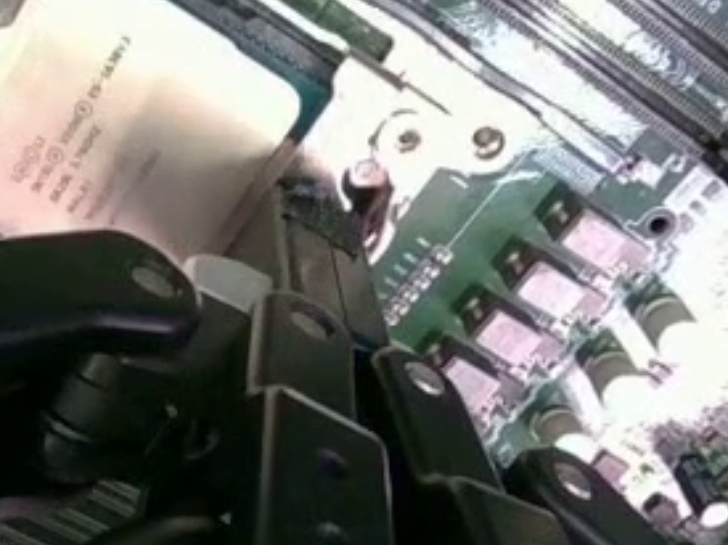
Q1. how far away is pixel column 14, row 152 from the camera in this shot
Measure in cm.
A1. 14.6 cm

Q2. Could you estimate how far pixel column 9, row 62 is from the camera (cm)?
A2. 14.1 cm

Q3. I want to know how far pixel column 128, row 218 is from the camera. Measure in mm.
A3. 153 mm

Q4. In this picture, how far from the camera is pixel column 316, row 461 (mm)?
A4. 93 mm

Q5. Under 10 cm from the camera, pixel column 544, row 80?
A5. no

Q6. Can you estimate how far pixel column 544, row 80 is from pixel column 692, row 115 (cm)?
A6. 2.3 cm

